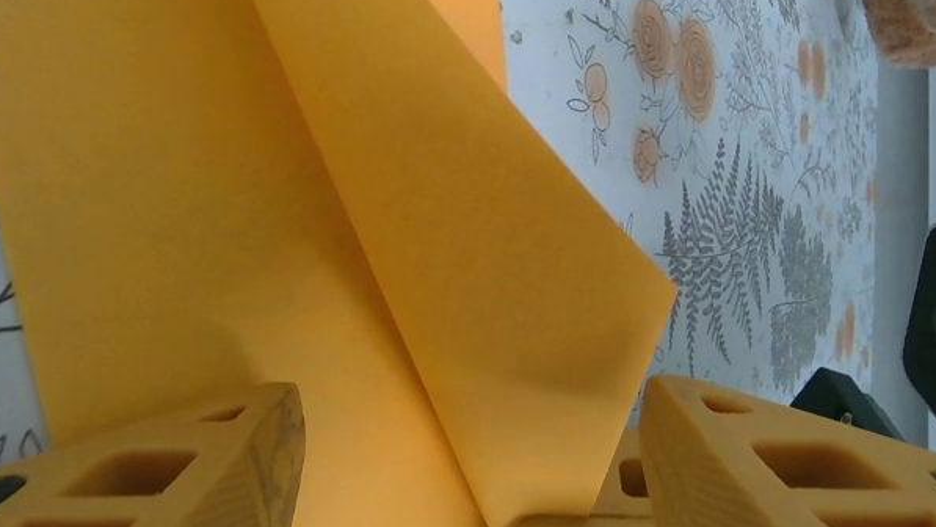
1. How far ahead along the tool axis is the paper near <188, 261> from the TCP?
0.6 centimetres
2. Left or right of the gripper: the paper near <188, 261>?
left
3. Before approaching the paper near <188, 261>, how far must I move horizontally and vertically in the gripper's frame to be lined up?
left 4.1 centimetres, up 2.2 centimetres
